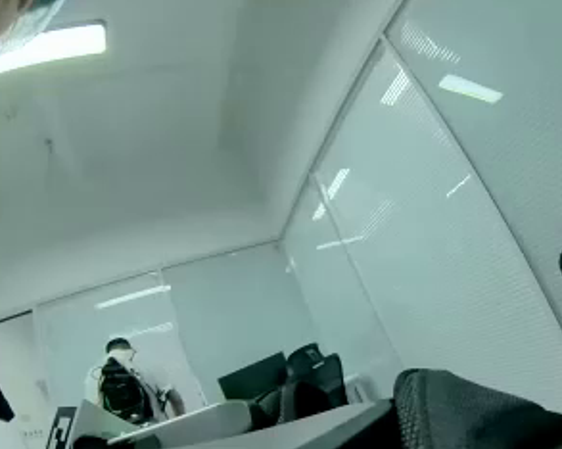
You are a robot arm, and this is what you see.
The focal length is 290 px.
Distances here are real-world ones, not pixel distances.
pixel (204, 296) / pixel (275, 213) distance ... 1.2 m
farther one between pixel (204, 296) and pixel (194, 154) ... Pixel (194, 154)
depth at pixel (453, 200) ... 1.1 m
